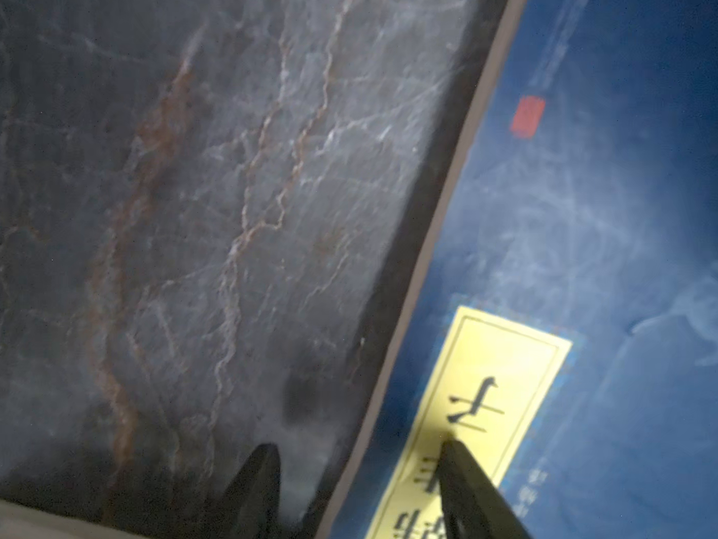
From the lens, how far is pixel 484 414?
0.092 meters

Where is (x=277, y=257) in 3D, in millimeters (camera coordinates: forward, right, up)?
(94, -22, 3)

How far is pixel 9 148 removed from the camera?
0.294 feet

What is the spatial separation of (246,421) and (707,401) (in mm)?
123

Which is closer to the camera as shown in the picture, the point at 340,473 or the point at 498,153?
the point at 498,153

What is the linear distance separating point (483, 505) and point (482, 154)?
71mm

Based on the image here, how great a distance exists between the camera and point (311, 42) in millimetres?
81

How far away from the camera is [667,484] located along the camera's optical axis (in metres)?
0.094

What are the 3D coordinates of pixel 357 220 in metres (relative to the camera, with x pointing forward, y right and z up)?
(0.090, 0.000, 0.012)

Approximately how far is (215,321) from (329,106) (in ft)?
0.207

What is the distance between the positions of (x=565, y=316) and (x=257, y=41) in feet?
0.311

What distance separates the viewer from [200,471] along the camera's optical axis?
11.3 centimetres

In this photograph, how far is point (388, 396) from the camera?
10.0 centimetres

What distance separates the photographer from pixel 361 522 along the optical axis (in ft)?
0.359

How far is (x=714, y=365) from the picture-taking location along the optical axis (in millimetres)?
85

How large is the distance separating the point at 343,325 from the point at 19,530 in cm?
10.9

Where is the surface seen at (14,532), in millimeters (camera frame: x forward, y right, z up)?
(98, -99, -70)

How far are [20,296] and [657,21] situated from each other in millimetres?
171

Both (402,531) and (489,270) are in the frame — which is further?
(402,531)

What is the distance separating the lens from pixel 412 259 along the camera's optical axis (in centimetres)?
9.2
